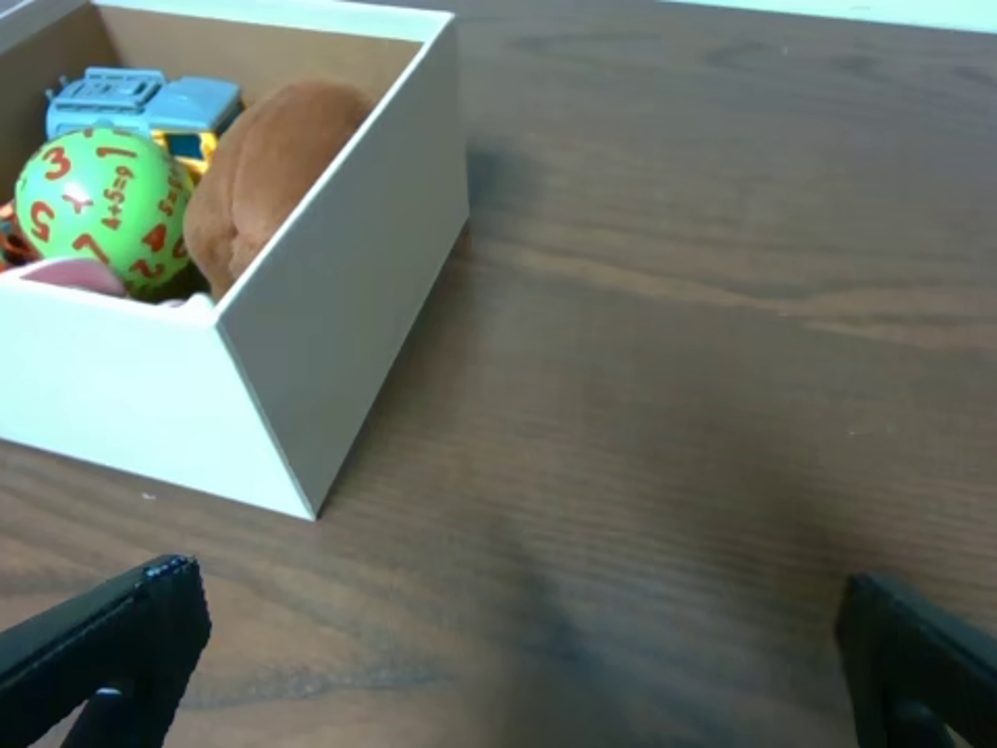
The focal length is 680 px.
Q: Looking down the gripper's axis, how far ahead of the tips is the brown plush toy @ (283, 142)?
[A] 7in
[B] 3in
A: [A]
Q: Relative to where the hand is now, is the brown plush toy @ (283, 142) left or right?
[A] left
[B] right
A: [A]
Q: If the end effector wanted to touch the green ball @ (102, 185), how should it shift along each of its own axes?
[A] left by 6in, up by 1in, forward by 7in
[B] left by 6in, down by 1in, forward by 7in
[C] right by 6in, up by 1in, forward by 7in
[D] right by 6in, down by 1in, forward by 7in
A: [A]
Q: Give the vertical distance between the gripper's pointing direction and the brown plush toy @ (283, 142) in the hand-mounted camera view.
[A] down by 2in
[B] up by 2in
A: [B]
